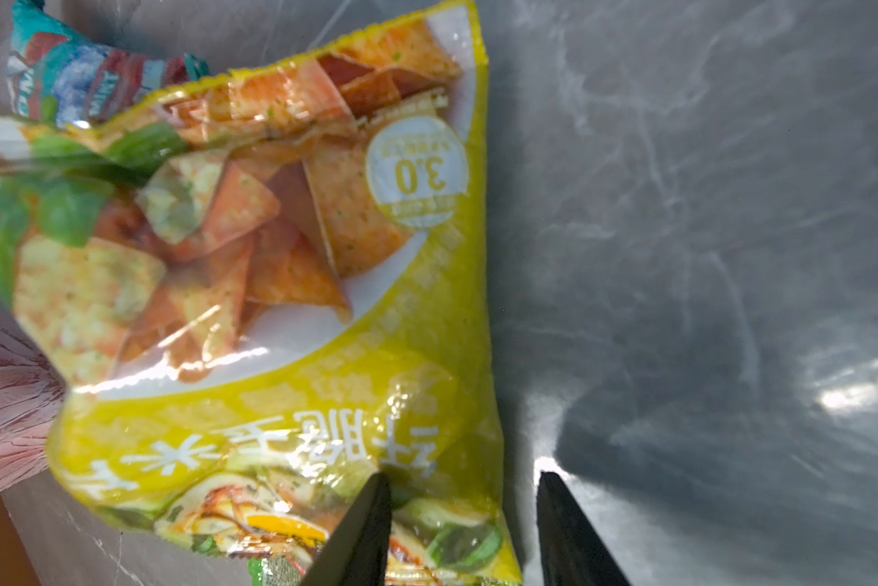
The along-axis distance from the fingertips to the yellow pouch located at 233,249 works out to 1.0 cm.
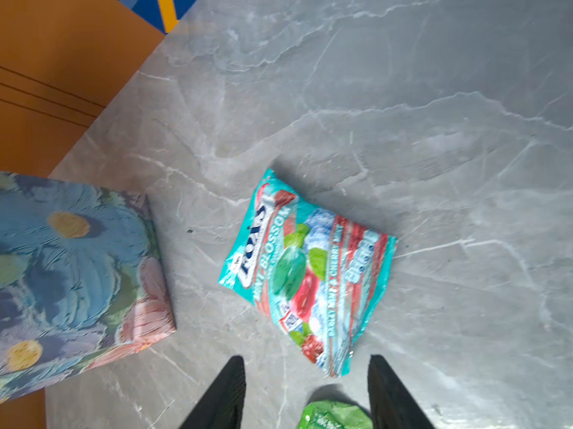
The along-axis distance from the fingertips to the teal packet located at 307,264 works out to 11.7 cm.
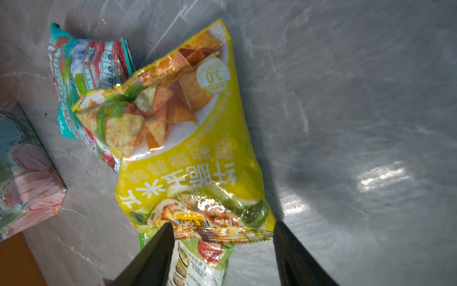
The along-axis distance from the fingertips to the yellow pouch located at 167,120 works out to 2.4 cm.
